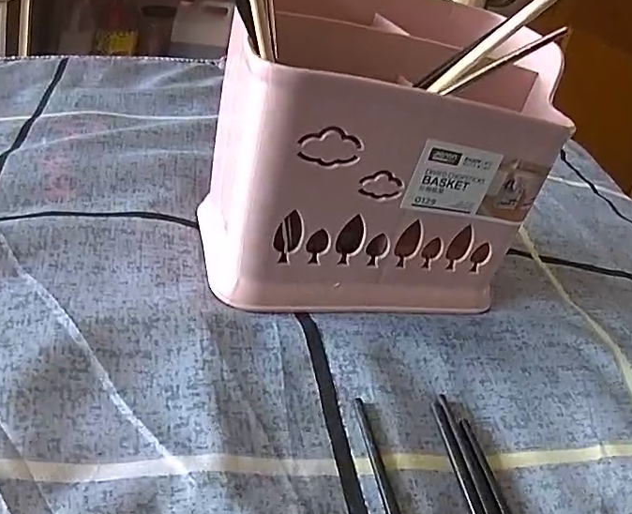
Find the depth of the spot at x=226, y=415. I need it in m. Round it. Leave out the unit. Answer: 0.20
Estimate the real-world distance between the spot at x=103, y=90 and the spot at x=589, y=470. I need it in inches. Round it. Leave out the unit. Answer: 17
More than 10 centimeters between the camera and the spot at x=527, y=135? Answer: yes
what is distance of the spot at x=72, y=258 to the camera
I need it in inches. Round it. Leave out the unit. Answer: 10
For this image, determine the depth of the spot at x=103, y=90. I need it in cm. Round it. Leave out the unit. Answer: 44
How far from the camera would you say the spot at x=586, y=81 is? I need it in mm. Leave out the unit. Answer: 1462
